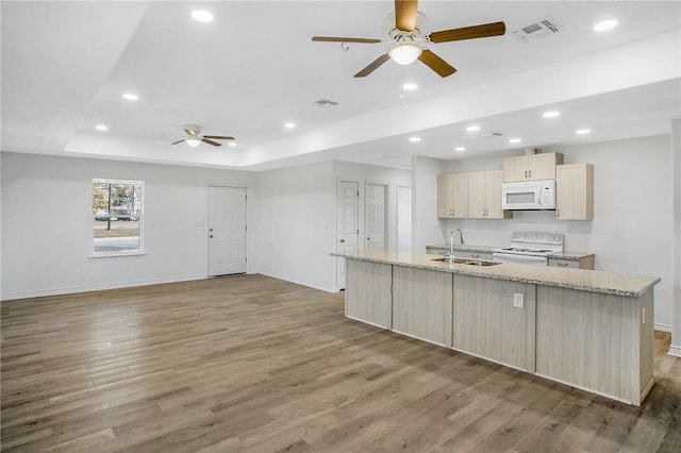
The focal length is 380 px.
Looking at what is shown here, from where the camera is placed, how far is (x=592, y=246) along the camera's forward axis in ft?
17.7

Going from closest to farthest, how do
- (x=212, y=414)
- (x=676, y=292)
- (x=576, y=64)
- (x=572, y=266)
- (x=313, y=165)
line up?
(x=212, y=414), (x=576, y=64), (x=676, y=292), (x=572, y=266), (x=313, y=165)

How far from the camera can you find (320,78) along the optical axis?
3777 millimetres

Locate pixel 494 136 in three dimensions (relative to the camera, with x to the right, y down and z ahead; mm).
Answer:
(1974, -1155, 4883)

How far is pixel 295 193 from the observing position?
26.7 ft

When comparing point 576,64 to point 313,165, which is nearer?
point 576,64

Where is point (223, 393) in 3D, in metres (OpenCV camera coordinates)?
(-0.94, 1.35, 3.07)

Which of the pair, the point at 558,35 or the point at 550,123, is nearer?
the point at 558,35

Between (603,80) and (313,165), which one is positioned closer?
(603,80)

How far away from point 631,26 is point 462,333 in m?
2.96

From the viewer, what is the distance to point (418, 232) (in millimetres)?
6516

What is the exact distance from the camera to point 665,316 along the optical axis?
4.82m

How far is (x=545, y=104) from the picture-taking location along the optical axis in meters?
3.47

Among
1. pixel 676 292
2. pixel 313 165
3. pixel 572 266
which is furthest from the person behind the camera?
pixel 313 165

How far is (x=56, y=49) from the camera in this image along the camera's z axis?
2.51 m

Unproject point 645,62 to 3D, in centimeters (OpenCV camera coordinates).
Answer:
(234, -126, 291)

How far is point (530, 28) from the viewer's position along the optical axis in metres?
2.76

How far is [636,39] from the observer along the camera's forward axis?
2928mm

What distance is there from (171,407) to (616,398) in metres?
3.41

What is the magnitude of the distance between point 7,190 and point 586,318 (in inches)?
329

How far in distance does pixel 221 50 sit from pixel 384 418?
3.14m

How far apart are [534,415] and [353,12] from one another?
311cm

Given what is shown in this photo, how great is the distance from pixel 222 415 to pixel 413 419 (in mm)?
1365
